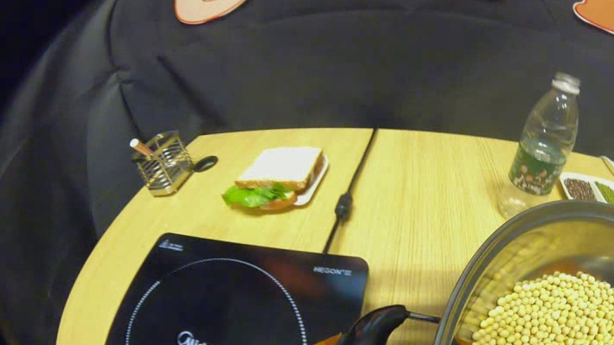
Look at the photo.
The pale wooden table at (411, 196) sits 349 millimetres from the camera.
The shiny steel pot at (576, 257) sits 126 millimetres from the camera.
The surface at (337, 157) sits 467 millimetres from the camera.
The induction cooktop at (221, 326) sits 188 millimetres from the camera.
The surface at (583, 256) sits 123 millimetres from the camera.
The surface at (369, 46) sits 473 millimetres from the camera.
